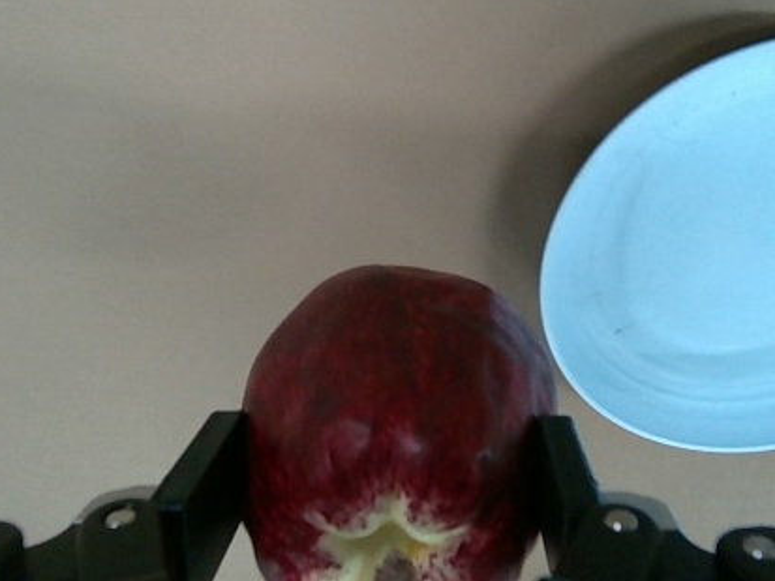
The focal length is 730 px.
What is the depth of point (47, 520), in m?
0.39
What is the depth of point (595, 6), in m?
0.27
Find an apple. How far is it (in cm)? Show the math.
Location: (398, 388)
Endpoints: (248, 453), (528, 453)
Apparent span = 528 - 248 = 280 px
Actual span ~ 5.1 cm
Distance from the camera = focal length * actual span / apparent span = 730 * 5.1 / 280 = 13.3 cm
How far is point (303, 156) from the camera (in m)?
0.30
